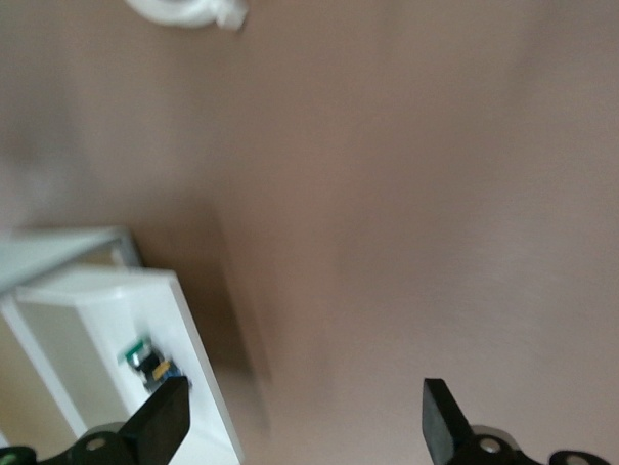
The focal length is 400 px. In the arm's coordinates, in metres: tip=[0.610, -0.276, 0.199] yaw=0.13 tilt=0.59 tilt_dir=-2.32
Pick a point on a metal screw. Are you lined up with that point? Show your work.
Metal screw: pixel (576, 461)
Spot straight below the gripper: (427, 229)
Gap right in the image ~ 0.089 m
Gap up in the image ~ 0.038 m (measured in the arm's xy plane; from this camera angle, the point appears below the landing spot)
Image right, in the arm's axes = (cos(yaw), sin(yaw)) = (cos(0.13), sin(0.13)) = (0.992, 0.130)
Image up, in the arm's axes = (-sin(yaw), cos(yaw)) = (-0.130, 0.992)
Move = gap right * image right + gap up * image up = 0.089 * (0.992, 0.130) + 0.038 * (-0.130, 0.992) = (0.083, 0.049) m
Target = tip + move = (0.610, -0.276) + (0.083, 0.049) = (0.693, -0.227) m
Length of the move = sqrt(0.083**2 + 0.049**2) = 0.096 m
Lined up (within 0.02 m)? 0.096 >= 0.02, so no
